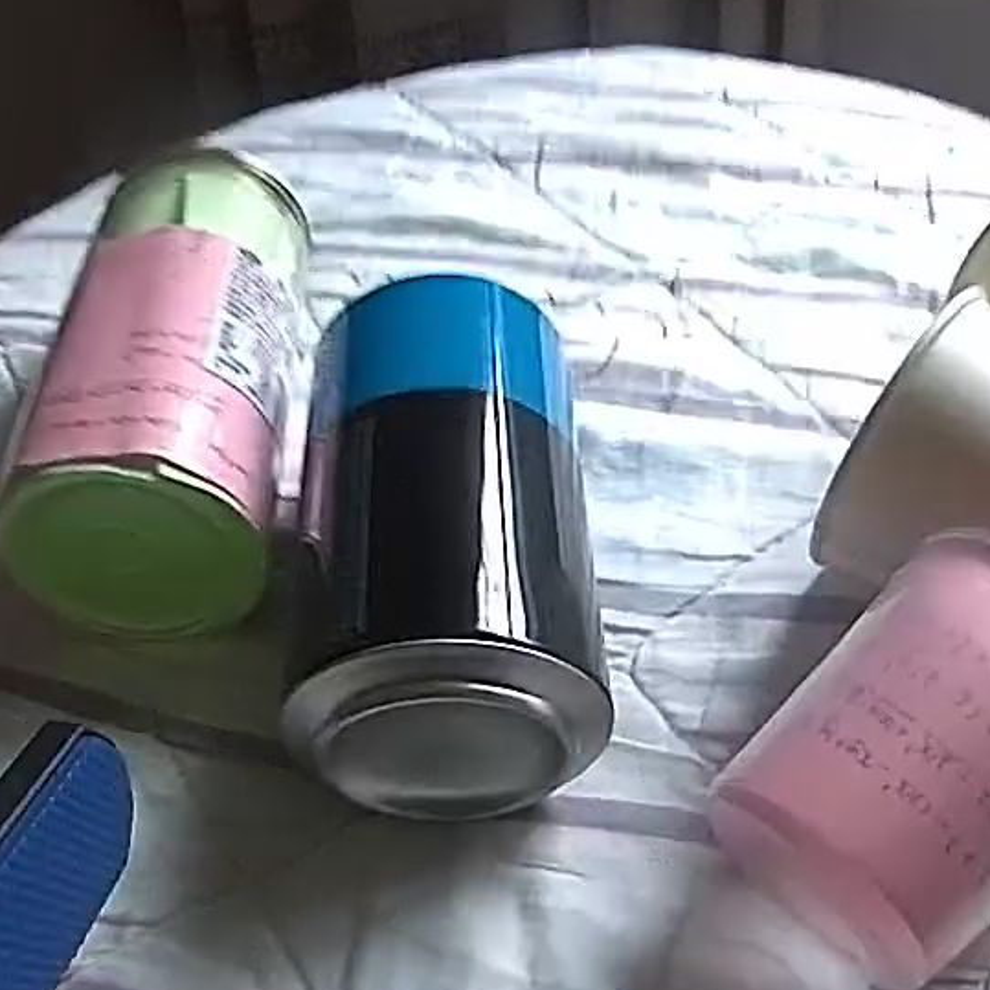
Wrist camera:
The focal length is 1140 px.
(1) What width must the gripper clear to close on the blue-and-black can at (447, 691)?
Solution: Around 5.4 cm.
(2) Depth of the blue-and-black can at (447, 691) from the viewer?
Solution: Around 19.2 cm.
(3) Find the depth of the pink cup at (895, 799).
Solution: Around 17.0 cm.
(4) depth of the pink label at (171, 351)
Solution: Around 24.6 cm.
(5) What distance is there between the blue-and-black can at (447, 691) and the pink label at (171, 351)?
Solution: Around 10.8 cm.
